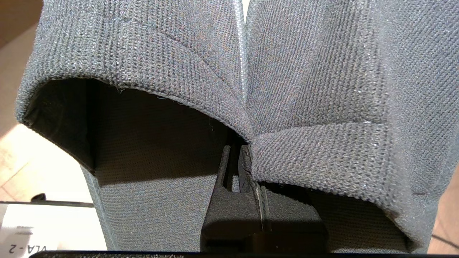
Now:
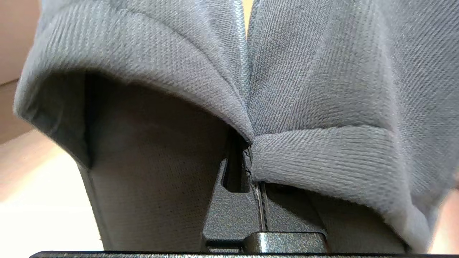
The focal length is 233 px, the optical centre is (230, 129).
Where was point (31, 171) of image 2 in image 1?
[11, 105]
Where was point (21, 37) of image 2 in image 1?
out of view
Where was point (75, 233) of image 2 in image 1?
[77, 173]
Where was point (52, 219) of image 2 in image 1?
[50, 159]
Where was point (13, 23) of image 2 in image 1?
out of view
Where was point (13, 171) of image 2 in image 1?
out of view
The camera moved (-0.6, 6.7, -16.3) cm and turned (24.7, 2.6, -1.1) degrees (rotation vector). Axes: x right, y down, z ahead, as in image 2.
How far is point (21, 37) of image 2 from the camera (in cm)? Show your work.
In image 1: out of view, so can't triangulate
Depth ≈ 107.6 cm
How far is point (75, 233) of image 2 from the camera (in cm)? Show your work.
In image 1: (77, 173)
Lens distortion: small
Without the rotation = (77, 173) rotated by (-24.7, -2.6, 1.1) degrees = (25, 295)
Shift in y = 295 − 233 = 62 px
Pixels from centre = 295 − 129 = 166 px
Depth = (focal length × move down − pixels from centre × move ahead) / shift = (233 × 6.7 − 166 × (-16.3)) / 62 = (1561.1 − (-2705.8)) / 62 = 4266.9 / 62 = 68.8 cm
